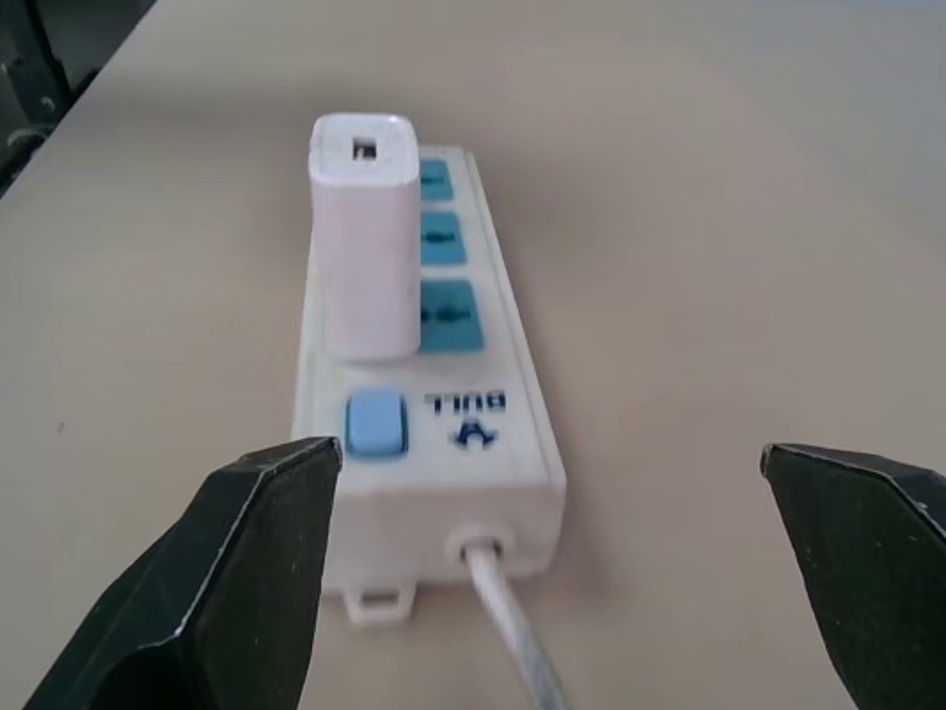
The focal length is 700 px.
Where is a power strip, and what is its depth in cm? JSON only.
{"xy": [453, 460], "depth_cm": 15.3}
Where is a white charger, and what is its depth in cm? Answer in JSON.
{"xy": [361, 153], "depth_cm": 15.3}
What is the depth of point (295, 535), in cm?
8.1
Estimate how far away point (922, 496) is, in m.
0.07
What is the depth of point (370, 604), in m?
0.16
